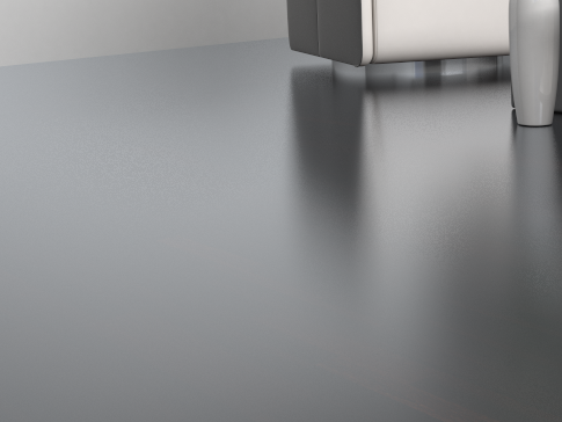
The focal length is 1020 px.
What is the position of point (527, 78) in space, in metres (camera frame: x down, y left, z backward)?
(-0.31, -0.56, -2.41)

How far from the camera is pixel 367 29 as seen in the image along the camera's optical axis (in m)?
3.37

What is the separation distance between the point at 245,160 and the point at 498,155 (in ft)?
1.67

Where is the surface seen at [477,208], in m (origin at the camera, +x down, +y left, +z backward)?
(-0.01, -0.31, -1.69)

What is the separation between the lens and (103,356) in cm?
110

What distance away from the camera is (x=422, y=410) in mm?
965

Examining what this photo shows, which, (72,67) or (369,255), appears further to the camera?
(72,67)

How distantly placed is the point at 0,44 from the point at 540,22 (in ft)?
9.37

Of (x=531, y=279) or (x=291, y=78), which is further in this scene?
(x=291, y=78)

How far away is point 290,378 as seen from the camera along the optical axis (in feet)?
3.40

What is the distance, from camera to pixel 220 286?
1320 mm

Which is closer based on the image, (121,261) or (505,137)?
(121,261)

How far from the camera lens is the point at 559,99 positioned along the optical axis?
8.58 ft

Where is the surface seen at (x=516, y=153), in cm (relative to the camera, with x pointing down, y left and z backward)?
(-12, -47, -213)

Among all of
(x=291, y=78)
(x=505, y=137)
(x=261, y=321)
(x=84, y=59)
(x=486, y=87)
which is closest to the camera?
(x=261, y=321)

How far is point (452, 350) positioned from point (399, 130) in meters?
1.39

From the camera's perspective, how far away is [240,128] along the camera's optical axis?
2.56 m

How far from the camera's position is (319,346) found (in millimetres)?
1120

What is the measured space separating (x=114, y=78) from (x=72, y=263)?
2.49m

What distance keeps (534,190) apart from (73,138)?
1167 mm

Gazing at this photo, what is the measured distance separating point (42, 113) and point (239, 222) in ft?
4.89

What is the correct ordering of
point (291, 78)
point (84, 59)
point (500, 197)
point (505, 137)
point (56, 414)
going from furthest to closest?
1. point (84, 59)
2. point (291, 78)
3. point (505, 137)
4. point (500, 197)
5. point (56, 414)

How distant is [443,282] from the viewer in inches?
52.1
